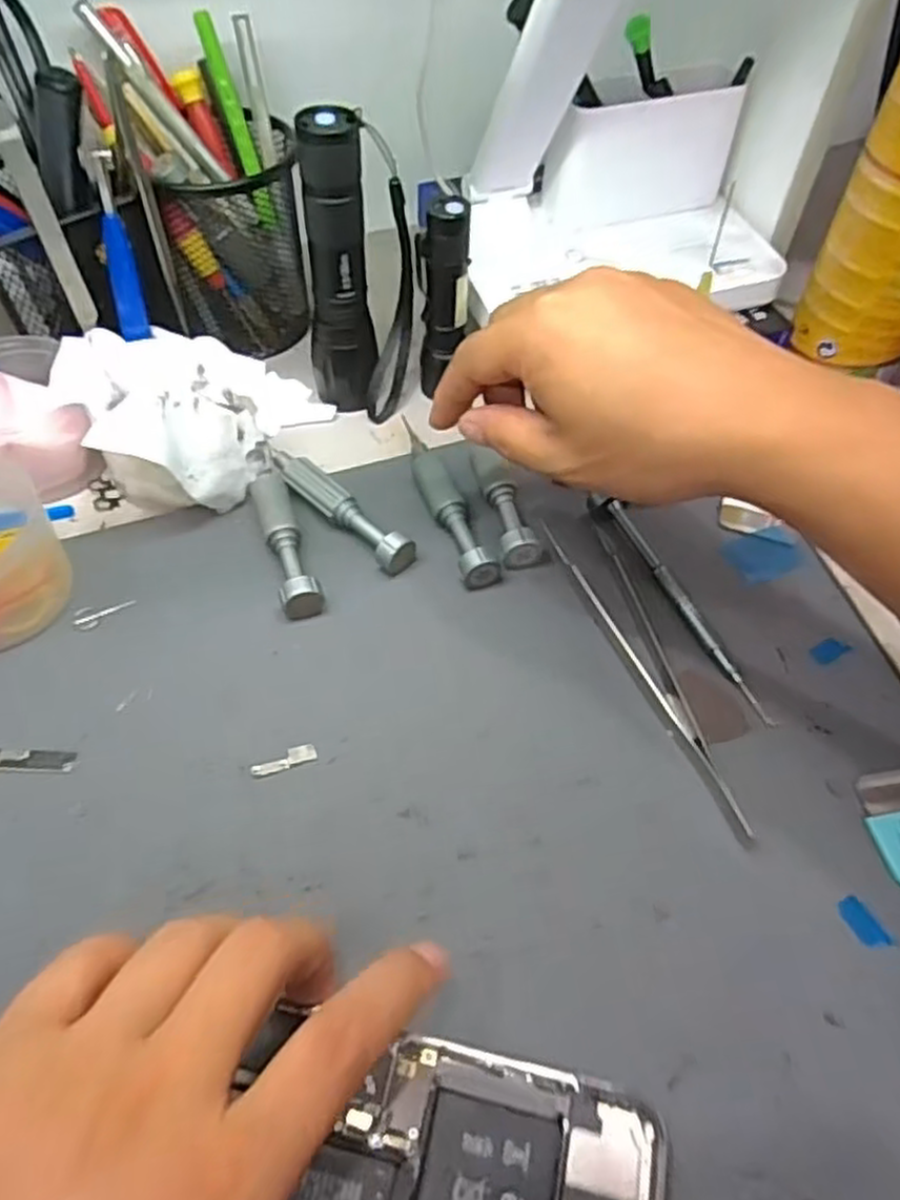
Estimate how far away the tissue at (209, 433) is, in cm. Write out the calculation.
Opposite edges: (57, 401), (315, 403)
Actual span across the line of sight ~ 11.7 cm
Span in pixels = sqrt((315 - 57)**2 + (403 - 401)**2) = 258 px
Focal length ~ 800 px
Depth = focal length * actual span / span in pixels = 800 * 11.7 / 258 = 36.3 cm
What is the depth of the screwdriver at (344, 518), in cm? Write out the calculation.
Opposite edges: (273, 450), (408, 568)
Actual span across the line of sight ~ 8.0 cm
Span in pixels = sqrt((408 - 273)**2 + (568 - 450)**2) = 179 px
Depth = focal length * actual span / span in pixels = 800 * 8.0 / 179 = 35.8 cm
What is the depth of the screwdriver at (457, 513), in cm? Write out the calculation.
Opposite edges: (402, 416), (487, 588)
Actual span across the line of sight ~ 8.7 cm
Span in pixels = sqrt((487 - 402)**2 + (588 - 416)**2) = 192 px
Depth = focal length * actual span / span in pixels = 800 * 8.7 / 192 = 36.2 cm
